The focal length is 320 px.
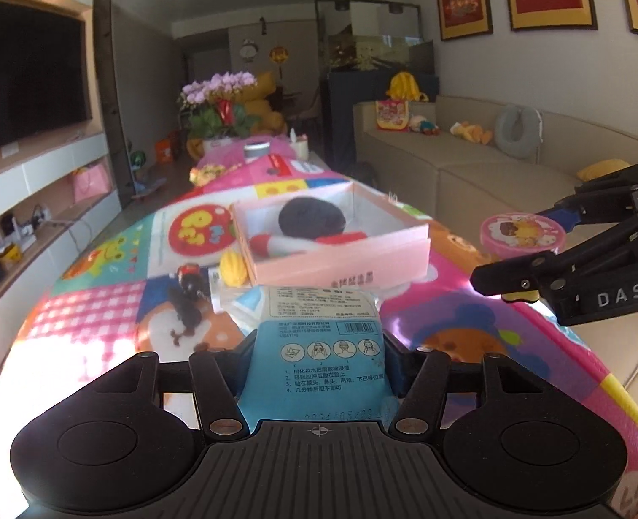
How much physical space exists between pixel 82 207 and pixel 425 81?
113.32 inches

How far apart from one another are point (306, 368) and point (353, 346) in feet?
0.07

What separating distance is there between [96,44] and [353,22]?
284.0cm

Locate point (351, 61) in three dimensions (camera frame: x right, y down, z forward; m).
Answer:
(0.279, -1.686, 2.310)

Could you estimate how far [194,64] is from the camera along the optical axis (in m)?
4.76

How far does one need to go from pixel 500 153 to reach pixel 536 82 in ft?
1.99

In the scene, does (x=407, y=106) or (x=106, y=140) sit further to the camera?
(x=106, y=140)

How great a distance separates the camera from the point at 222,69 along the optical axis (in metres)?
4.93

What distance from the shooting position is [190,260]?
1.449ft

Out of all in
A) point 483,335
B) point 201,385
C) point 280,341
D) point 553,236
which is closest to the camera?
point 201,385

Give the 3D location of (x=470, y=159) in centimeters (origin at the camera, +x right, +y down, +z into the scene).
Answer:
(69.1, -45.2, 126.9)

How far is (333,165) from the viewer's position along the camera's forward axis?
8.557 feet

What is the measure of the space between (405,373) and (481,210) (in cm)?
107.5

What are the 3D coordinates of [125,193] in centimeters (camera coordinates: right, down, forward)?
(-179.4, -61.1, 249.4)

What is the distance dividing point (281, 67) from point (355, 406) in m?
5.78

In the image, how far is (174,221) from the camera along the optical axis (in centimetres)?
50.7

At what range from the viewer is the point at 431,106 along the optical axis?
2105 mm

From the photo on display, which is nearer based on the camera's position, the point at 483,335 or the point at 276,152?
the point at 483,335

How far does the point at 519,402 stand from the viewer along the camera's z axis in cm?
6.1

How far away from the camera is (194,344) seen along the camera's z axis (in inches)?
11.52

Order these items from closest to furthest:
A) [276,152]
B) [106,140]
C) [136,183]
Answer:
[276,152], [106,140], [136,183]

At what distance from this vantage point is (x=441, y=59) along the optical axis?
2135 mm

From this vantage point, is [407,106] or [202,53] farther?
[202,53]
